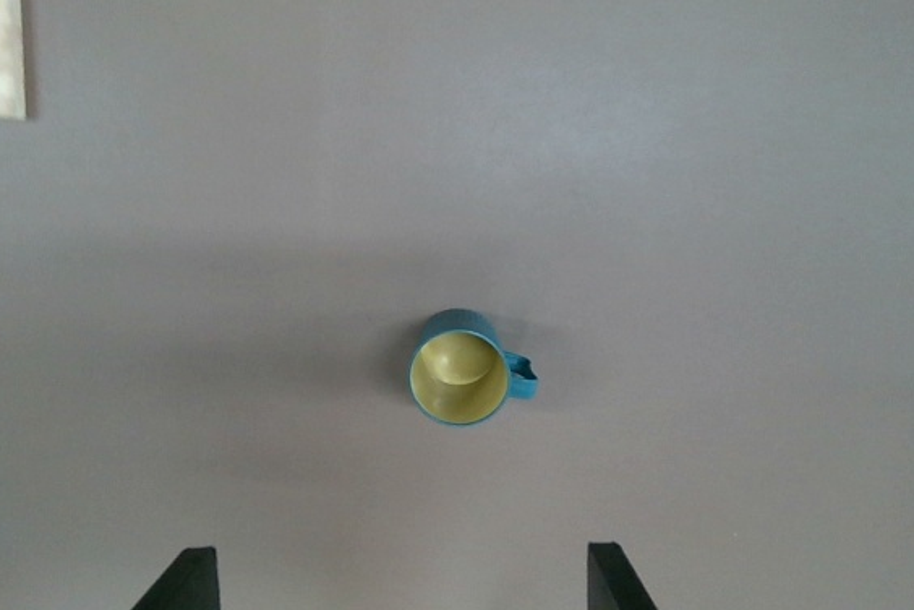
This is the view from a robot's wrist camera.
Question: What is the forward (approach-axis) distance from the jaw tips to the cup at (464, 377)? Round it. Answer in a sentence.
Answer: The forward offset of the cup at (464, 377) from the gripper's fingertips along the gripper's pointing direction is 0.42 metres.

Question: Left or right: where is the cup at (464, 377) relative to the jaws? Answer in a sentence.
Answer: For alignment with the cup at (464, 377), the direction of travel is right.

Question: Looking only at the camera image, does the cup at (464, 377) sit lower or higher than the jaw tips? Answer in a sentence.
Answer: In the camera image, the cup at (464, 377) appears higher than the jaw tips.

